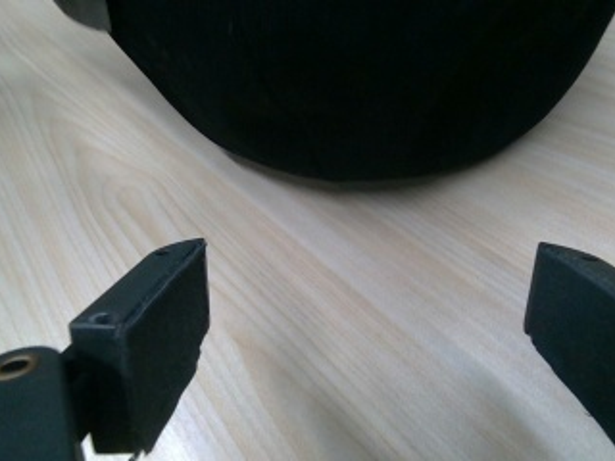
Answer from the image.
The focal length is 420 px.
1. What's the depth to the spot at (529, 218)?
144 mm
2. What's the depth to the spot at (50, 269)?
176 mm
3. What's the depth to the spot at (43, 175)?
220 mm
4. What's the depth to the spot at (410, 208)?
158 mm
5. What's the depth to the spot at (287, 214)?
169 mm
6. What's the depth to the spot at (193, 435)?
123 mm
